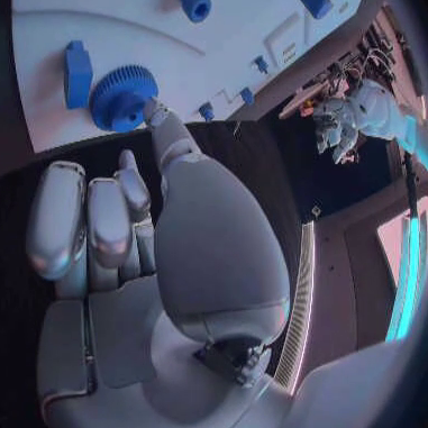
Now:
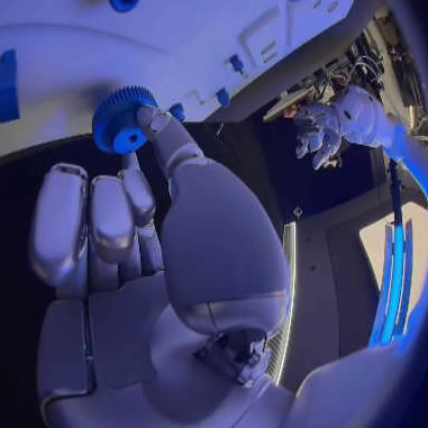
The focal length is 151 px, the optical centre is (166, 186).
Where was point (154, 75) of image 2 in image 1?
[193, 76]
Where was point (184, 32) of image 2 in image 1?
[223, 38]
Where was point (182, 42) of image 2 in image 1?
[220, 46]
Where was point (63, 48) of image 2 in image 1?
[124, 46]
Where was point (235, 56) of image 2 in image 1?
[260, 57]
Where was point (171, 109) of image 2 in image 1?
[201, 108]
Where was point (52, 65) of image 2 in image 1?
[111, 61]
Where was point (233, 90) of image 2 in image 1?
[255, 89]
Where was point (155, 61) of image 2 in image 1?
[196, 63]
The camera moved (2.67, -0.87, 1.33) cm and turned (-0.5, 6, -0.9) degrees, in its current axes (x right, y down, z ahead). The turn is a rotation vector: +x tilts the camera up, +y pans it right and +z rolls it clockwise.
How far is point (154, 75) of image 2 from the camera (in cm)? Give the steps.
In image 1: (193, 76)
Lens distortion: too large to triangulate
Depth by eye ≈ 13.1 cm
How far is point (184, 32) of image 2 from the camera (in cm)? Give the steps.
In image 1: (223, 38)
Lens distortion: too large to triangulate
Depth by eye ≈ 9.2 cm
